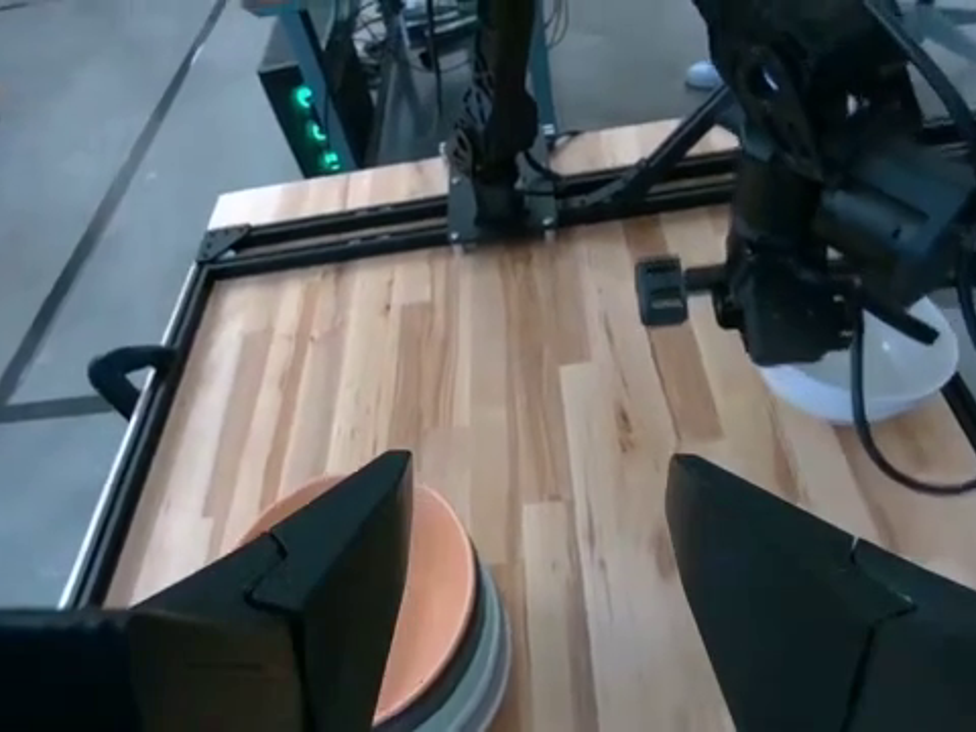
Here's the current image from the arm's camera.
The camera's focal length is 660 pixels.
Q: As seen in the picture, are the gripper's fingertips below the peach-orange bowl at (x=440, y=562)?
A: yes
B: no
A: B
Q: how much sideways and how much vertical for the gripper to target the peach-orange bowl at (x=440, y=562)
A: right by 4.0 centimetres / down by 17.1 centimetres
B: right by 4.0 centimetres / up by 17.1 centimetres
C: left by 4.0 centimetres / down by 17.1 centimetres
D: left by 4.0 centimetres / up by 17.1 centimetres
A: C
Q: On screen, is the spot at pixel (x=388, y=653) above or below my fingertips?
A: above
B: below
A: B
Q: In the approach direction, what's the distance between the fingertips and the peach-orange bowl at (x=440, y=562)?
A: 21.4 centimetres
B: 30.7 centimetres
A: A
